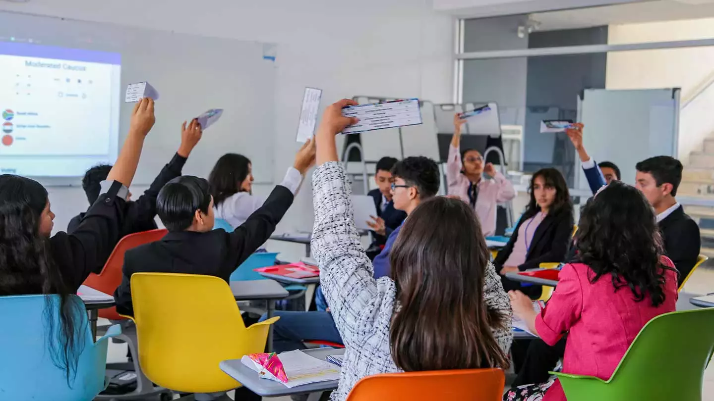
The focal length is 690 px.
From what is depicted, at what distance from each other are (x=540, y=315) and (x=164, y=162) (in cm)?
443

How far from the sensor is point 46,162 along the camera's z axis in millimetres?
5395

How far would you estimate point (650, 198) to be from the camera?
3.75 m

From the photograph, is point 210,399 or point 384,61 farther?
point 384,61

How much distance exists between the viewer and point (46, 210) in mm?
2189

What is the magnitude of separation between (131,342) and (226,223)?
1.32 metres

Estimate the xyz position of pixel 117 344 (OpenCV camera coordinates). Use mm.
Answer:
(-1762, 1065, 5113)

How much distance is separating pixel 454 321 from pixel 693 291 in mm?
6214

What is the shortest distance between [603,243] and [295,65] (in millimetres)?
5154

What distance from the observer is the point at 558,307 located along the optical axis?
91.2 inches

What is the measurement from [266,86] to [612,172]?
330 cm

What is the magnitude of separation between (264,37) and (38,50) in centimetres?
216

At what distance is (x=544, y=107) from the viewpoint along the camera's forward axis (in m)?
8.03

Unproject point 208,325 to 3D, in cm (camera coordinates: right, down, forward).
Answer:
(-57, 48, 267)

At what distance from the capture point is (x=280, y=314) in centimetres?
324

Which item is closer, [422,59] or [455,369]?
[455,369]

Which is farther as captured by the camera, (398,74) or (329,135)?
(398,74)

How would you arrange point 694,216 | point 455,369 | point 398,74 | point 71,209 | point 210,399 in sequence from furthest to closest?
point 398,74, point 694,216, point 71,209, point 210,399, point 455,369

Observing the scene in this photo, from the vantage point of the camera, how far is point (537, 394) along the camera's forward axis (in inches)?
99.3

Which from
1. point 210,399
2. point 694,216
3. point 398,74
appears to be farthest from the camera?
point 398,74

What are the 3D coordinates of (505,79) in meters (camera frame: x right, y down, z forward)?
(1.77, -1.44, 8.26)

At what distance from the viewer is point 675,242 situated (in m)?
3.52

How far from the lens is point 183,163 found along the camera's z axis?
358cm
